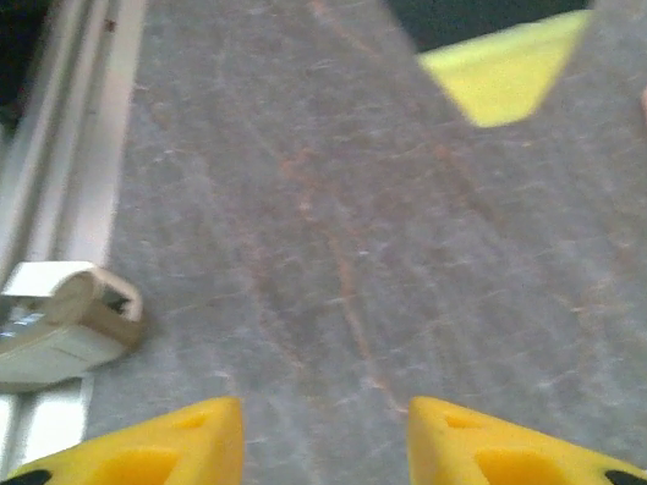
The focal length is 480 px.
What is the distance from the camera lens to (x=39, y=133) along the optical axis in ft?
0.81

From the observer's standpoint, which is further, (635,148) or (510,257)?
(635,148)

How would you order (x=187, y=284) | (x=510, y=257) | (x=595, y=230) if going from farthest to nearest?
(x=595, y=230)
(x=510, y=257)
(x=187, y=284)

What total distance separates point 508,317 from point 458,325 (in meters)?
0.03

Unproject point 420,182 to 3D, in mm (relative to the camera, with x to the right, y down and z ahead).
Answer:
(58, -36, 284)

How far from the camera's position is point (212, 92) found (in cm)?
29.1

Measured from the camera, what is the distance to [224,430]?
0.257ft

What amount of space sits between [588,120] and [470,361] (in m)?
0.24

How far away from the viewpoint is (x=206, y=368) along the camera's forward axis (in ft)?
0.66

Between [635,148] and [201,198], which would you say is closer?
[201,198]

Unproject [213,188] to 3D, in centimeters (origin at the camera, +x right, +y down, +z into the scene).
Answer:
(-5.8, -2.8, 25.1)

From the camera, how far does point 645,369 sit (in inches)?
9.62

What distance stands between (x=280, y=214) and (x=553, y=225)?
6.53 inches

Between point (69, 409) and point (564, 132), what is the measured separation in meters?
0.35

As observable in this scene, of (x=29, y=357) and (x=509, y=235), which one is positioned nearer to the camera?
(x=29, y=357)

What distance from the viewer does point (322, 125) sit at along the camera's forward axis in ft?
0.96

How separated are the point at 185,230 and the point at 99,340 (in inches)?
2.91

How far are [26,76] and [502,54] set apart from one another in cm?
25.6

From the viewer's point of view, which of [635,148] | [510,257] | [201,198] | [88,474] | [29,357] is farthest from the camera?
[635,148]

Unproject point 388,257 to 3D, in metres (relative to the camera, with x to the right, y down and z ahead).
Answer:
(0.034, 0.008, 0.250)

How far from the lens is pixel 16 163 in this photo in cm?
23.7

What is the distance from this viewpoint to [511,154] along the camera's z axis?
31.6 cm

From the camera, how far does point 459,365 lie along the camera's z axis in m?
0.22
